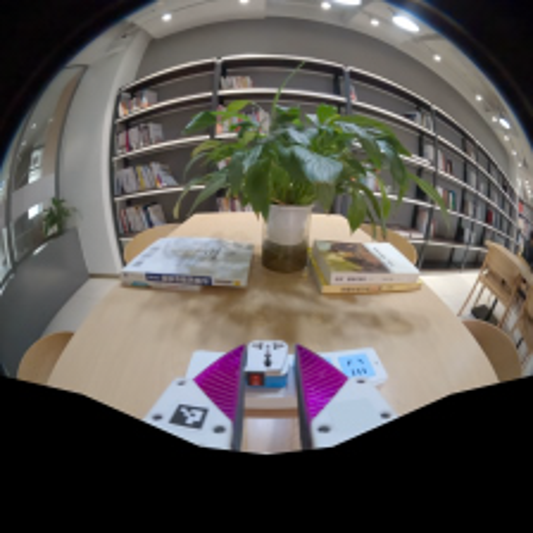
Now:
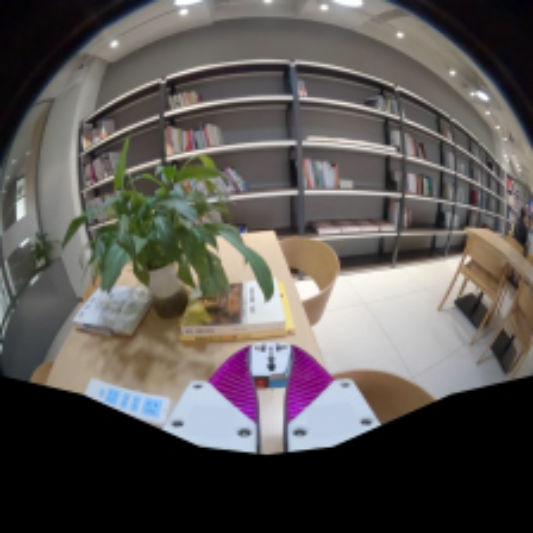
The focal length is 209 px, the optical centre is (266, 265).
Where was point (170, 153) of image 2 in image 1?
[219, 131]
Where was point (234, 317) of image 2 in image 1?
[380, 267]
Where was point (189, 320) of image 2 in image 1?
[336, 266]
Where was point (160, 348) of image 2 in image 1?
[297, 302]
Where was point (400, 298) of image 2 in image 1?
hidden
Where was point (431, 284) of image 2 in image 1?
[451, 293]
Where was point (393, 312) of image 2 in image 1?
hidden
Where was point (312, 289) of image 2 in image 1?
hidden
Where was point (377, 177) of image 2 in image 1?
[409, 186]
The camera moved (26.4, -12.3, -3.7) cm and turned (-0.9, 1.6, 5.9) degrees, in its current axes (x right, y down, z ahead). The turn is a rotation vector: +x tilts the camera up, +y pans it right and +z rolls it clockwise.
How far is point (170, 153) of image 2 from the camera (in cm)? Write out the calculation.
Same point in image 1: (219, 131)
Lens distortion: too large to triangulate
Estimated depth ≈ 138.3 cm
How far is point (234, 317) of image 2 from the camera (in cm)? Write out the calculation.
Same point in image 1: (380, 267)
Lens distortion: too large to triangulate
Estimated depth ≈ 39.0 cm
